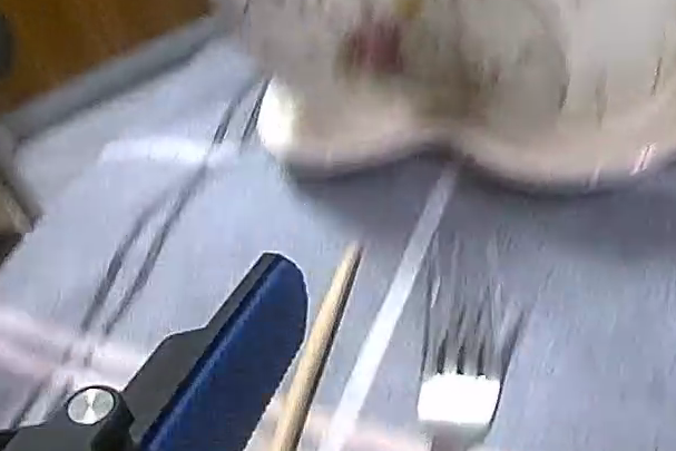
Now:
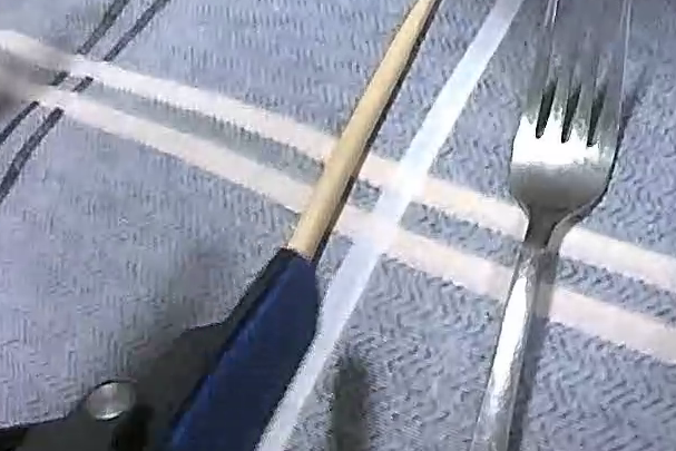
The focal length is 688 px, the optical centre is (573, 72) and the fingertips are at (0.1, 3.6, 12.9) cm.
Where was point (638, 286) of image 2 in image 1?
out of view
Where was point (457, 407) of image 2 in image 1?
out of view
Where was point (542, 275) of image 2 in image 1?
out of view
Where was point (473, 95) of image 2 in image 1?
[389, 346]
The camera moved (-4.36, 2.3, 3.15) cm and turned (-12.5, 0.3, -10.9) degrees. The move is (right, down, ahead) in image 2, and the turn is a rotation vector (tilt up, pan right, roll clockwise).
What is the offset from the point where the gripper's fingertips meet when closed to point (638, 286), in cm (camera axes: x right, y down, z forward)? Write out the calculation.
Match in image 1: out of view, so can't triangulate
Depth by eye ~ 13.5 cm
Right of the camera ~ 1.3 cm
Down from the camera ~ 4.4 cm
Offset = (right, down, depth) - fingertips = (1.3, 4.4, 13.5) - (0.1, 3.6, 12.9) = (1.2, 0.8, 0.6) cm
If I closed now, would that point be between the fingertips? yes
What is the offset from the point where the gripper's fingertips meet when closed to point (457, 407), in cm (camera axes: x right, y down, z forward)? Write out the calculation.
Match in image 1: out of view, so can't triangulate
Depth by eye ~ 11.7 cm
Right of the camera ~ -2.2 cm
Down from the camera ~ 6.3 cm
Offset = (right, down, depth) - fingertips = (-2.2, 6.3, 11.7) - (0.1, 3.6, 12.9) = (-2.3, 2.7, -1.2) cm
If I closed now, would that point be between the fingertips? no
